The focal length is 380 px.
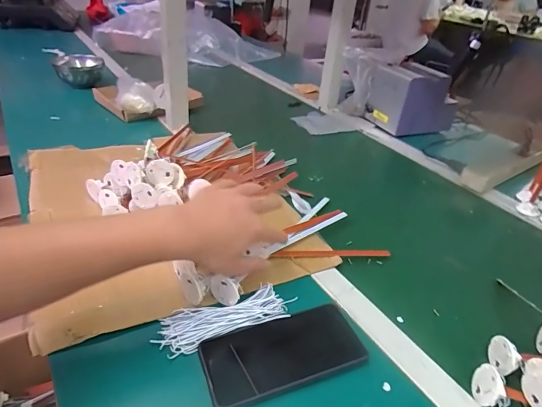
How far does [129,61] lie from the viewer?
4.620ft

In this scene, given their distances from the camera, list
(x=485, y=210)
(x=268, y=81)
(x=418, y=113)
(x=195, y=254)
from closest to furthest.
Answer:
(x=195, y=254)
(x=485, y=210)
(x=418, y=113)
(x=268, y=81)

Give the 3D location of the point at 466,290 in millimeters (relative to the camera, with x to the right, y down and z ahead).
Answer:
(263, 117, 514)

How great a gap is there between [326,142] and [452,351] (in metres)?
0.592

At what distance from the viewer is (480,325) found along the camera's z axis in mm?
468

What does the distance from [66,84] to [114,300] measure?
29.06 inches

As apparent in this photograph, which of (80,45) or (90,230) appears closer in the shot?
(90,230)

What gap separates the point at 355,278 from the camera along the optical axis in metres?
0.514

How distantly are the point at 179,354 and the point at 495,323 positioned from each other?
0.384 m

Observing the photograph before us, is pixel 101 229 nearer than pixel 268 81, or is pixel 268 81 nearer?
pixel 101 229

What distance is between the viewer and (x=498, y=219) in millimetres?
679

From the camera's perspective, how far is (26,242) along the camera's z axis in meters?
0.310

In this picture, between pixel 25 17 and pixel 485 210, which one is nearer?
pixel 485 210

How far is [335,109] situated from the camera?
1057mm

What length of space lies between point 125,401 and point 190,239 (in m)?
0.159

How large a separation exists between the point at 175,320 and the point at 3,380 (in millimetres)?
721

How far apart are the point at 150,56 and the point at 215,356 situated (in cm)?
126.7

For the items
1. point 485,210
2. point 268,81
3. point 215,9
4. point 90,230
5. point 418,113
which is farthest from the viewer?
point 215,9

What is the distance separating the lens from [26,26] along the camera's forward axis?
1.397 meters

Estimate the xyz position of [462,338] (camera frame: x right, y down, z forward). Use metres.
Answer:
(0.225, 0.158, 0.447)

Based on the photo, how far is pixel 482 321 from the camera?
47.3 cm

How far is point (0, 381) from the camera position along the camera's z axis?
0.856m

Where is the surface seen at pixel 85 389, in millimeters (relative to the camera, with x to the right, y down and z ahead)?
(-173, 173, 356)
